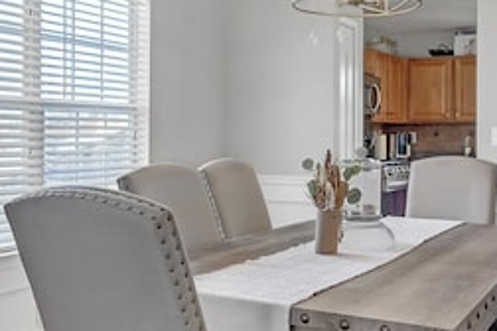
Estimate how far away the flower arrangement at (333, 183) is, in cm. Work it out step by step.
Endpoints: (302, 167), (365, 167)
Physical size ≈ 21.7 cm
Size in the image = 365 - 302 = 63 px
Focal length ≈ 680 px
Distance = focal length × physical size / size in the image = 680 × 21.7 / 63 = 234.2 cm
